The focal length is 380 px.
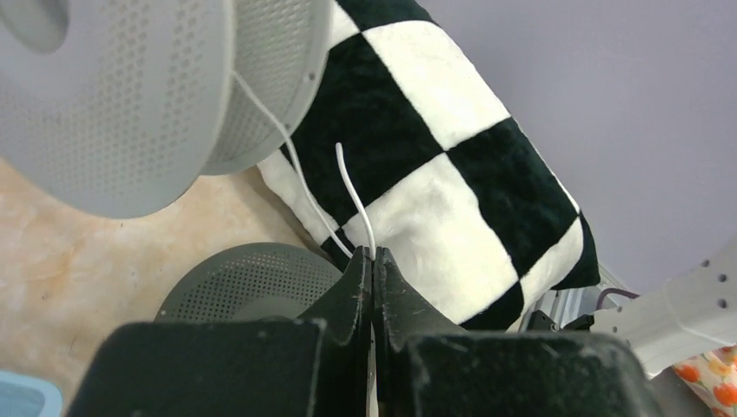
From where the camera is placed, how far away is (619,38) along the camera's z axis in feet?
1.71

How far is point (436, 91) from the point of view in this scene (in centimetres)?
39.6

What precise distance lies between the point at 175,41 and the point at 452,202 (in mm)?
282

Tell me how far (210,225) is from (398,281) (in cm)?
37.3

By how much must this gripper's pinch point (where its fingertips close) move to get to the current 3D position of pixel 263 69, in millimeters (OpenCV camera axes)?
(-53, -86, 30)

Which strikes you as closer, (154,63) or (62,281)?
(154,63)

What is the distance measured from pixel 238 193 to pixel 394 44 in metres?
0.25

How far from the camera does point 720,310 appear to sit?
28.8cm

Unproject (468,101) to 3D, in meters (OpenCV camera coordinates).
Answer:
(0.103, -0.118, 0.412)

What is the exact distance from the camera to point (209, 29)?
0.372ft

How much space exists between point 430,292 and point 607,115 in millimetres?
449

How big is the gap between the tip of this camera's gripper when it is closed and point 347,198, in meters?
0.24

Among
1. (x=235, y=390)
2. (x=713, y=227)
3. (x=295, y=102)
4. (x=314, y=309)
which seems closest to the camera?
(x=235, y=390)

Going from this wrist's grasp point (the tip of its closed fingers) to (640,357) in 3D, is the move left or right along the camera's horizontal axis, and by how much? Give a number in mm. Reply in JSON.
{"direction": "right", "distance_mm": 22}

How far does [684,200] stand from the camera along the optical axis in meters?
0.59

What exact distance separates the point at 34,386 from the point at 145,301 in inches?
4.90

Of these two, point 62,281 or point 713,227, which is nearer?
point 62,281

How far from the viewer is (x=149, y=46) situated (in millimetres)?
124

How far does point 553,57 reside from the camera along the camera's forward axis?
578 millimetres

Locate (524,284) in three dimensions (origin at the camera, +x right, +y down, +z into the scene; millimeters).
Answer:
(152, 77, 380)

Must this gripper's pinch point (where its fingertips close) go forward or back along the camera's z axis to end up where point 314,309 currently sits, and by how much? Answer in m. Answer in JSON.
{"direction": "back", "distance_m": 0.062}

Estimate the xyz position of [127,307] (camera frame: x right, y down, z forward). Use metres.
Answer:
(-0.233, 0.094, 0.350)

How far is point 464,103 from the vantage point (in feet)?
1.33

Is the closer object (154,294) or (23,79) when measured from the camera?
(23,79)

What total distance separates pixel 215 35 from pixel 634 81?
617 millimetres

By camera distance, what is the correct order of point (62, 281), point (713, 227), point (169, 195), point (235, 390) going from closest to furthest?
point (235, 390) < point (169, 195) < point (62, 281) < point (713, 227)

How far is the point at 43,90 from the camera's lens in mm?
152
